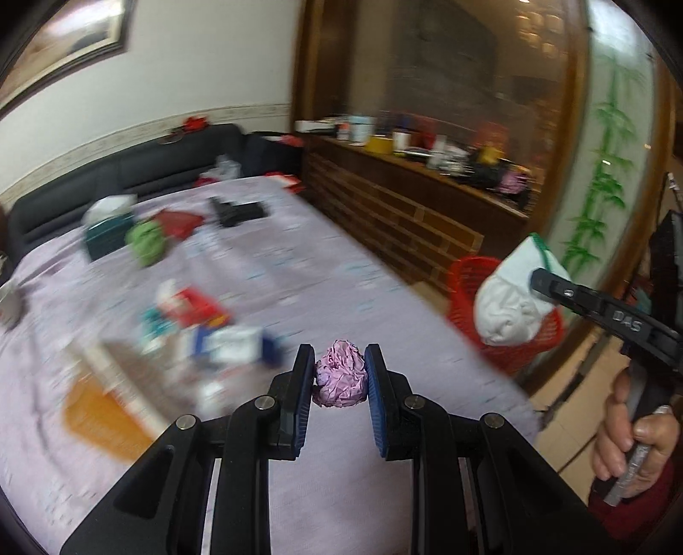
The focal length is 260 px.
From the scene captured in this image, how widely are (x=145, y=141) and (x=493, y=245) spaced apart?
1.841 metres

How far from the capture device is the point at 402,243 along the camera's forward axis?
2.854 ft

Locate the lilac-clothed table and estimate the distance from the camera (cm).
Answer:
(299, 273), 38.9 cm

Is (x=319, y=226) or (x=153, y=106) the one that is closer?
(x=319, y=226)

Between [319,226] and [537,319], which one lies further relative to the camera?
[319,226]

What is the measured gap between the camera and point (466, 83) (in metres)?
0.604

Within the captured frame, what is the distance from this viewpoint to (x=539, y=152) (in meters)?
0.506

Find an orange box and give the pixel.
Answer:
(100, 414)

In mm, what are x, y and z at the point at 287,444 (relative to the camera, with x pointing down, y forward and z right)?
(47, 66, -16)

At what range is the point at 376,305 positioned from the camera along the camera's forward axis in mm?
347

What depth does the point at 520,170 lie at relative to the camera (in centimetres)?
54.9

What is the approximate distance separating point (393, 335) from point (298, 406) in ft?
0.799

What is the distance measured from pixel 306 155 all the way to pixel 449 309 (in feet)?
4.068

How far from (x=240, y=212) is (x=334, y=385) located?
489 millimetres

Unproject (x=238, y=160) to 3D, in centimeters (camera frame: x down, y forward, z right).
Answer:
(-70.3, 128.7, -57.8)

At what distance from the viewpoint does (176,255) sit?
39.7cm

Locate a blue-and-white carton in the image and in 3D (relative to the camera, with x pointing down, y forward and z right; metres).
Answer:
(233,346), at (0.059, 0.233, -0.103)

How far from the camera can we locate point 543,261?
0.169 m

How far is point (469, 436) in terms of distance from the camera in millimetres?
63

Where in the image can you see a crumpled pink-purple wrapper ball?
(340, 375)

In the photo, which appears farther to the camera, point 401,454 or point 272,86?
point 272,86

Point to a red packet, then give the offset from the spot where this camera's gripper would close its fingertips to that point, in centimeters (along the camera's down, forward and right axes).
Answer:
(194, 305), offset (-0.9, 15.4, -17.7)
